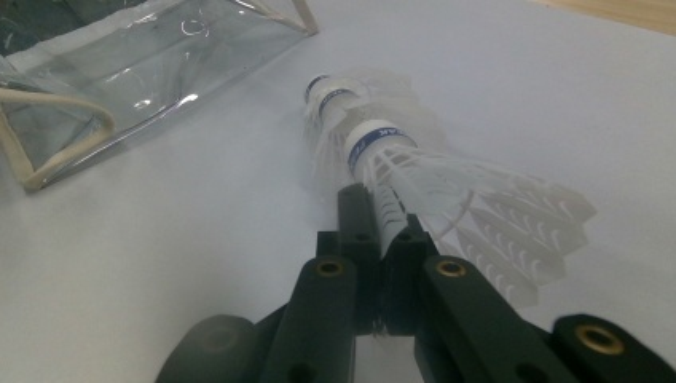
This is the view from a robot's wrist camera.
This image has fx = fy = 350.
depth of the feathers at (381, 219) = 0.090 metres
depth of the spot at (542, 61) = 0.232 metres
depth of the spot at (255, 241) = 0.177 metres
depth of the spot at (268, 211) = 0.188 metres
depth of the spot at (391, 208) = 0.093 metres
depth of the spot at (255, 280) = 0.164 metres
